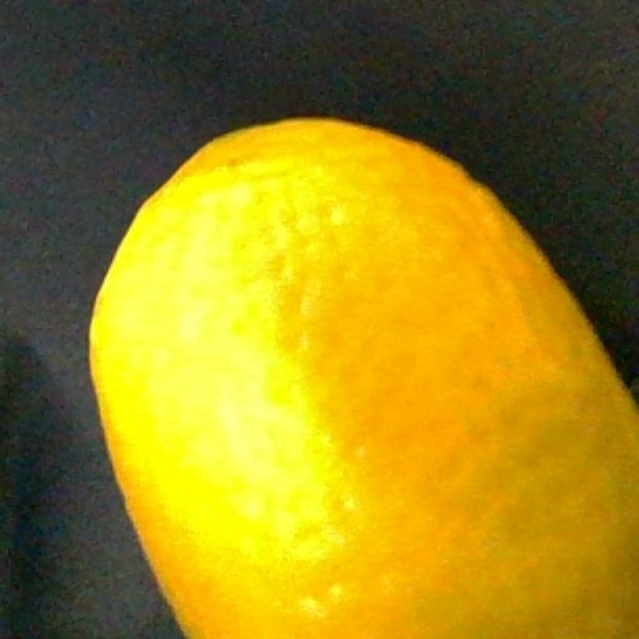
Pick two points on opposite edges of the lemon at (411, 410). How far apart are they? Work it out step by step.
Actual size ~ 5.6 cm
Edges: (99, 410), (637, 410)
Apparent size = 637 - 99 = 538 px
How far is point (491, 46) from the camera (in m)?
0.148
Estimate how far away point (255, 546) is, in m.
0.073
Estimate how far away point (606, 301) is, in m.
0.133
